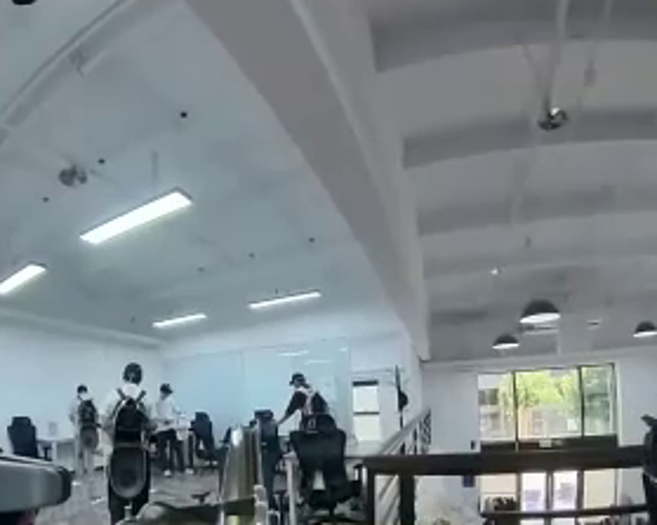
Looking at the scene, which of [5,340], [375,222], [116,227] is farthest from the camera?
[5,340]

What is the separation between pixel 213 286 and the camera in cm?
585.3

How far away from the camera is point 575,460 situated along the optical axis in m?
1.067

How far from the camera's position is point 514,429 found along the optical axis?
5.563 metres

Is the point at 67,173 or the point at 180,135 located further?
the point at 180,135

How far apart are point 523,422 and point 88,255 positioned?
7.550 meters

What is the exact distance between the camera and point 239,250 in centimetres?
509.7

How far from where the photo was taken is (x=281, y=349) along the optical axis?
18.468 feet

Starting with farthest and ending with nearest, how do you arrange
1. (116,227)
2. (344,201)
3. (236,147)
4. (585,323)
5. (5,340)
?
(585,323) → (5,340) → (236,147) → (116,227) → (344,201)

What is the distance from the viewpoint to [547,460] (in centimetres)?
109.7

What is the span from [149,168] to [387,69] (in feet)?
7.551

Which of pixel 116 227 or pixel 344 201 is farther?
pixel 116 227

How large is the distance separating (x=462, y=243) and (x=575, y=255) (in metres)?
1.825

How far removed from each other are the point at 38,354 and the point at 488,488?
854.0 cm

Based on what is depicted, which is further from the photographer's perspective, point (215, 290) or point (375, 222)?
point (215, 290)

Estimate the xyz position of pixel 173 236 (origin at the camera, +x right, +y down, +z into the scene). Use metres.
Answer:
(-2.001, -0.414, 4.501)

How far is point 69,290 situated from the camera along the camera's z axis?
4970 mm

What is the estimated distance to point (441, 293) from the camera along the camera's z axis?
255.94 inches

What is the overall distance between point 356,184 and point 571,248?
5.021m

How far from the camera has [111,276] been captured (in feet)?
16.575

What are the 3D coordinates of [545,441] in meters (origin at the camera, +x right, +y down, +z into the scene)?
(3.960, 2.844, 5.374)

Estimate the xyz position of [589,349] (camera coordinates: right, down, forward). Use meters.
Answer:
(4.785, 1.251, 5.787)

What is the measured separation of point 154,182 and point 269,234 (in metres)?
1.695
